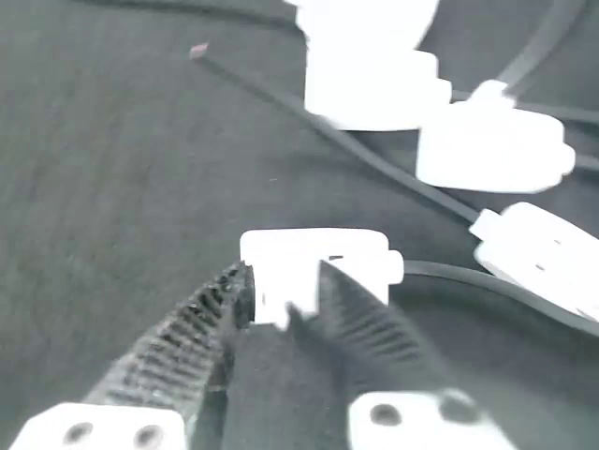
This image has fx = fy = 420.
### Measure how much further back the point at column 261, row 435 is relative to the point at column 359, row 367. I need it in mm. No need to be exact.
Depth difference is 85 mm.

### Could you estimate how far the point at column 246, row 66 is from the camera in mm? No need to be exact.
Close to 194 mm.

### What's the z-distance of the point at column 137, row 79 from the camera in mm? No need to be exact.
197 mm from the camera.

### how far away is the point at column 20, row 362 from the camera in this shot
I need it in mm. No need to be exact.
About 184 mm.

### does the camera sit more than 300 mm from the point at column 449, row 257
Yes or no?
No.

### What distance separates the point at column 277, row 246 from the camera in mm? No need to be exact.
It's about 137 mm away.

